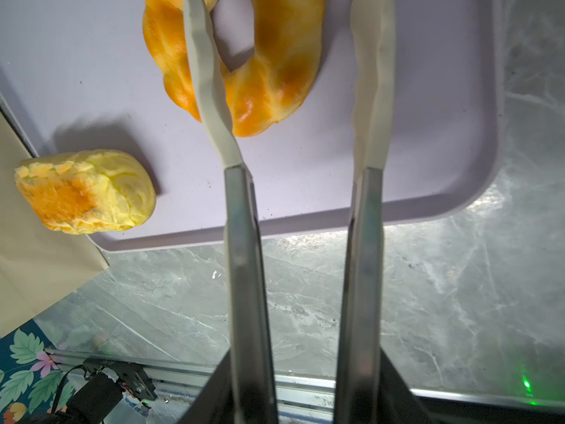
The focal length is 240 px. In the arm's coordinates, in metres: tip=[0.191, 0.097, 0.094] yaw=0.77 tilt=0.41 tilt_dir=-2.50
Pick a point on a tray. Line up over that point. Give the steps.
Tray: at (75, 74)
Going straight down, the gripper lands at: (349, 234)
Offset right in the image ~ -0.233 m
Offset up in the image ~ 0.098 m
Image right, in the arm's axes = (cos(yaw), sin(yaw)) = (cos(0.77), sin(0.77)) = (0.718, 0.696)
Image up, in the arm's axes = (-sin(yaw), cos(yaw)) = (-0.696, 0.718)
Move = offset right * image right + offset up * image up = -0.233 * (0.718, 0.696) + 0.098 * (-0.696, 0.718) = (-0.236, -0.092) m
Target = tip + move = (0.191, 0.097) + (-0.236, -0.092) = (-0.045, 0.005) m
Length of the move = sqrt((-0.236)**2 + (-0.092)**2) = 0.253 m
Lined up already (within 0.02 m)? 0.253 >= 0.02, so no
